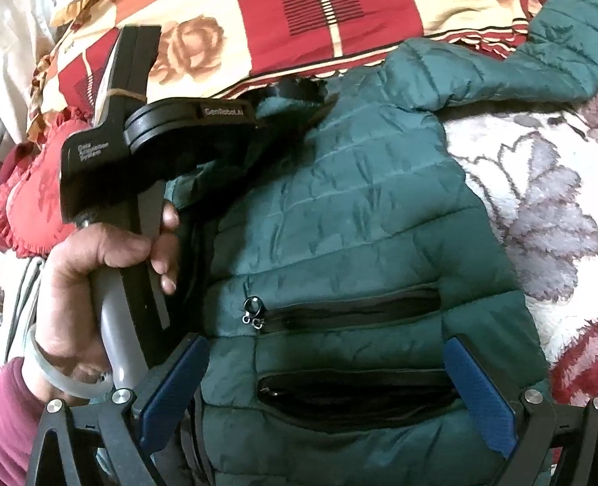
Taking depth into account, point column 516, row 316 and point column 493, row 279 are 0.9 in apart.
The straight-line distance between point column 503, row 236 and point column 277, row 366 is 6.5 in.
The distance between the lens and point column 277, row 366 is 6.0 in.
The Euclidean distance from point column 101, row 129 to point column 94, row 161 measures 0.7 in.
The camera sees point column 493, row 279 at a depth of 4.3 in.
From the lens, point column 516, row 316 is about 3.8 in away.
